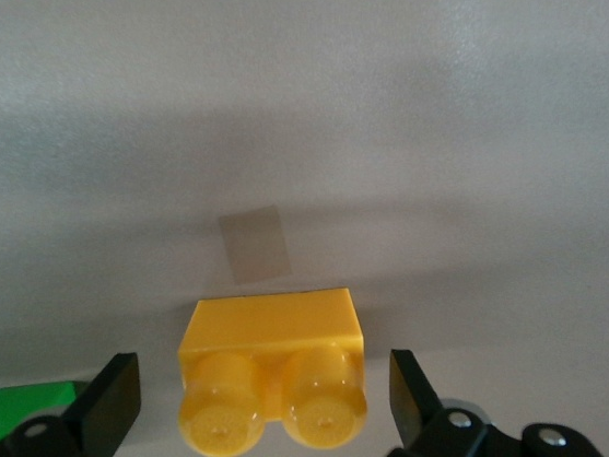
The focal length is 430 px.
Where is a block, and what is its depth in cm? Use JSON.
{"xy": [270, 371], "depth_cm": 14.9}
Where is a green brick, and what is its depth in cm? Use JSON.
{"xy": [6, 413], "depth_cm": 17.3}
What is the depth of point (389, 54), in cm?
16.1
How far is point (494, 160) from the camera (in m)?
0.171
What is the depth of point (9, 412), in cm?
17.4
